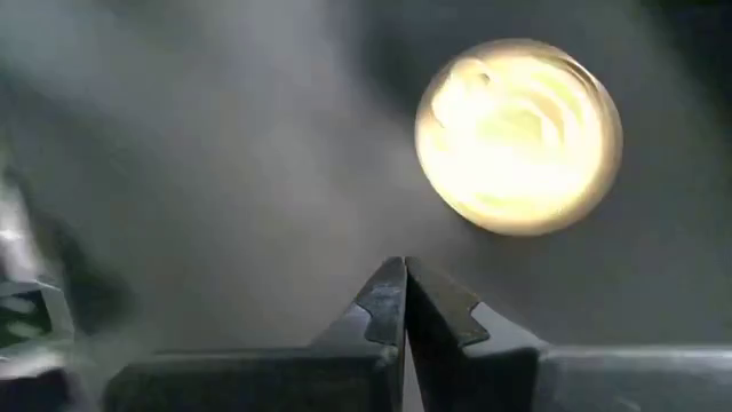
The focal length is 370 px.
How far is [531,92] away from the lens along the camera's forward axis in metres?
0.171

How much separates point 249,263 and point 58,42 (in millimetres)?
235

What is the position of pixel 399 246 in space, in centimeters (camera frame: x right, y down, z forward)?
(1.5, 2.2, 21.8)

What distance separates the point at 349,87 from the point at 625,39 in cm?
15.1

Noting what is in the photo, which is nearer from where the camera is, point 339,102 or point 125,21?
point 339,102

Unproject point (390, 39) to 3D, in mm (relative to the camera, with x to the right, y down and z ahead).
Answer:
(10, -101, 222)

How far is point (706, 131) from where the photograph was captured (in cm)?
18.4

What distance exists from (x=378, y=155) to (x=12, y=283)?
0.262 metres

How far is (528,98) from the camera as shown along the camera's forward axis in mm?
171

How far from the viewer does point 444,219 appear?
0.212 m

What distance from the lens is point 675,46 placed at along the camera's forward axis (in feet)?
0.618

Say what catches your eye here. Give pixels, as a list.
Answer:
- can [519, 135]

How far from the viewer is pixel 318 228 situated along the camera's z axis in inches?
9.03

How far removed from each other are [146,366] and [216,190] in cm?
22.9

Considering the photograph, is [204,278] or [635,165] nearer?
[635,165]

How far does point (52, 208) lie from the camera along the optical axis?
280 millimetres

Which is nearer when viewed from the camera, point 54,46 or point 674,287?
point 674,287

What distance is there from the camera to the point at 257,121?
241mm
